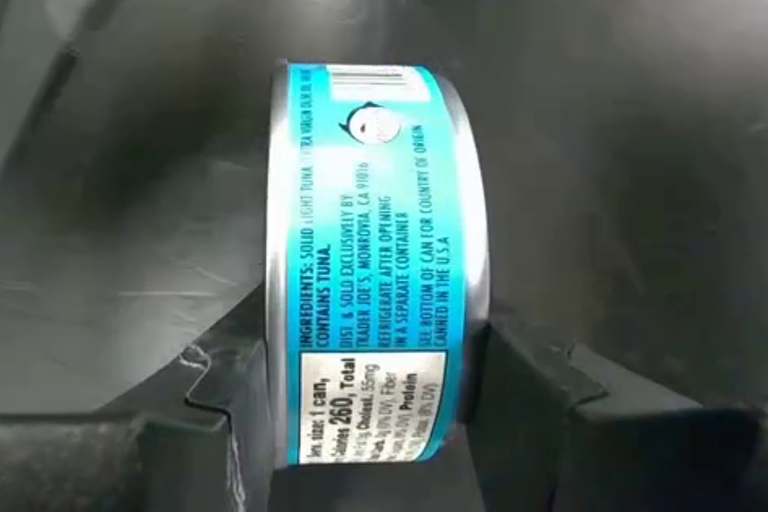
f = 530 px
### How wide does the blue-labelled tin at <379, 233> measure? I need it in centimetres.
Close to 3.5 centimetres.

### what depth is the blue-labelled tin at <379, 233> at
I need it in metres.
0.081 metres, roughly.

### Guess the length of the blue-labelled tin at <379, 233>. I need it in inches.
close to 2.8 inches

